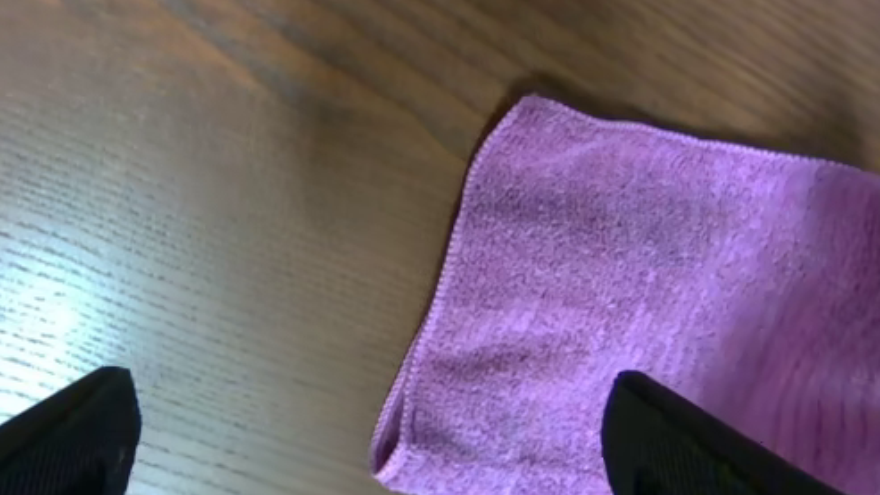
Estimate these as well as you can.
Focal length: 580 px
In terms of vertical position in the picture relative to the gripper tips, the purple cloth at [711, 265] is further up.
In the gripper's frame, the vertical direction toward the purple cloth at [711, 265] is down.
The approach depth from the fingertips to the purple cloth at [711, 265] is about 14.0 centimetres.
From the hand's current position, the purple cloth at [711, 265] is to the right.
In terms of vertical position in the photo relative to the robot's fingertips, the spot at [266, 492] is further down.
